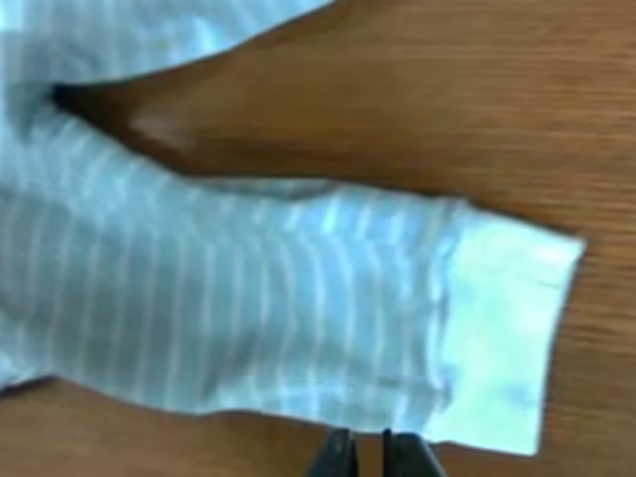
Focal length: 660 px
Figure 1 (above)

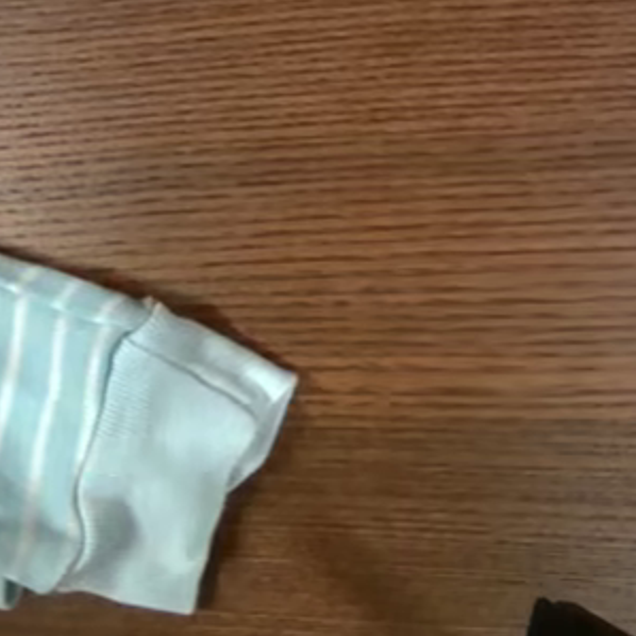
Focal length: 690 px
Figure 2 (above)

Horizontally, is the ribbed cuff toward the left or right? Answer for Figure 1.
right
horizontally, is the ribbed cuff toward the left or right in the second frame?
left
